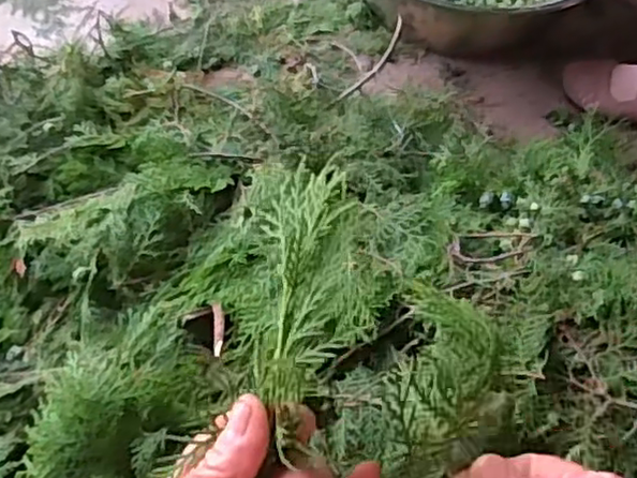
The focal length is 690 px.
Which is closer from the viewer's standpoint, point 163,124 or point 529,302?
point 529,302

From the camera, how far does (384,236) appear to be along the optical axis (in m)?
0.707

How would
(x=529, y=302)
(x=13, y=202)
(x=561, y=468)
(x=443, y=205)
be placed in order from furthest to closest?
1. (x=13, y=202)
2. (x=443, y=205)
3. (x=529, y=302)
4. (x=561, y=468)

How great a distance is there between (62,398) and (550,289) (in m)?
0.442

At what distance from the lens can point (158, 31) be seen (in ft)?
3.425

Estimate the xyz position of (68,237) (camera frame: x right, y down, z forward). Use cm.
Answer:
(-25.6, -0.4, 75.7)

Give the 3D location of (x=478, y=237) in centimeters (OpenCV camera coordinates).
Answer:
(17.5, -0.2, 73.8)

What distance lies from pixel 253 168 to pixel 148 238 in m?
0.134

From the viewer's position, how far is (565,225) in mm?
702

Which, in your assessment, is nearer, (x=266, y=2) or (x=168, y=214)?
(x=168, y=214)

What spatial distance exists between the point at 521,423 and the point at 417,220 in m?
0.223

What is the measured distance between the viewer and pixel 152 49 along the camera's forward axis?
3.314 feet

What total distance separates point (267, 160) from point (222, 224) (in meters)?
0.101

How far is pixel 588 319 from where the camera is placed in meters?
0.632

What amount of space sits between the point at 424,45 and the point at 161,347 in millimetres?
622

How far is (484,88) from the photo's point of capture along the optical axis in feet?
3.263

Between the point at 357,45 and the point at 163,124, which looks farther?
the point at 357,45

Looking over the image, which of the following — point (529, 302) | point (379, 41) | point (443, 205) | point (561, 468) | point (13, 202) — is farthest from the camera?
point (379, 41)

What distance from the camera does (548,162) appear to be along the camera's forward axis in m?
0.877

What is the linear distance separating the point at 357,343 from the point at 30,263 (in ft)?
1.186

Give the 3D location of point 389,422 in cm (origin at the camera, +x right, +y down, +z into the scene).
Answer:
(6.6, 16.6, 64.1)

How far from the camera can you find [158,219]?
730 millimetres

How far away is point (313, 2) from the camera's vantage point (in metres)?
1.077
